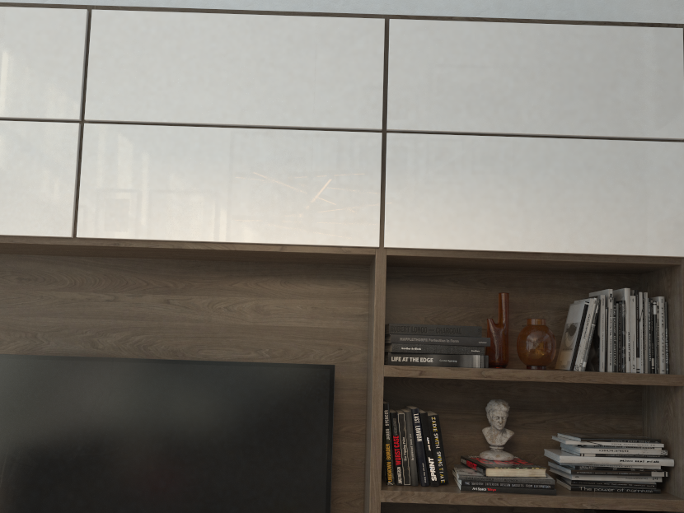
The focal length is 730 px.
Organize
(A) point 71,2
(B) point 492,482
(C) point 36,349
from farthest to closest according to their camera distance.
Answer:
(A) point 71,2 → (C) point 36,349 → (B) point 492,482

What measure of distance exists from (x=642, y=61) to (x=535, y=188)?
0.57 meters

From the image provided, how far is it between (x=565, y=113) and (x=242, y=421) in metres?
1.50

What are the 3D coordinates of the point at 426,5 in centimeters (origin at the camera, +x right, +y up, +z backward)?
(32, 97, -285)

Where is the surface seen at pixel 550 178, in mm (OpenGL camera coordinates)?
(684, 256, -2419)

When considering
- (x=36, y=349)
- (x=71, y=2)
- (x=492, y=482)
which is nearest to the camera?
(x=492, y=482)

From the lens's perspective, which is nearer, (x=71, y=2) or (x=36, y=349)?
(x=36, y=349)

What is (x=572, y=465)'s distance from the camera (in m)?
2.44

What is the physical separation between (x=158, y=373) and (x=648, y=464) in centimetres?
166

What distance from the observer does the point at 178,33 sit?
2452mm

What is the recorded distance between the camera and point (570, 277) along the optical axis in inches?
107

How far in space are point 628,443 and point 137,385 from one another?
1654mm

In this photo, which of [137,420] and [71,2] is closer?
[137,420]

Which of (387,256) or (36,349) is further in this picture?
(36,349)

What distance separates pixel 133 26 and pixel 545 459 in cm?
208

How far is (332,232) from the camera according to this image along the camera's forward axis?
2.38m

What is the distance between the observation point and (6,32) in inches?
96.0

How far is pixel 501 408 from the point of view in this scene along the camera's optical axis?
2502mm

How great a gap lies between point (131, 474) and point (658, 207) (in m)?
1.97

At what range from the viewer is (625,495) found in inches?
93.1

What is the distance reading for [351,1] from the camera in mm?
2846

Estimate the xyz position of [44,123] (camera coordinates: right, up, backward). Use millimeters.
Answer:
(-981, 441, -2401)

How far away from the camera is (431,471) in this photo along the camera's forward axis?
7.84 feet
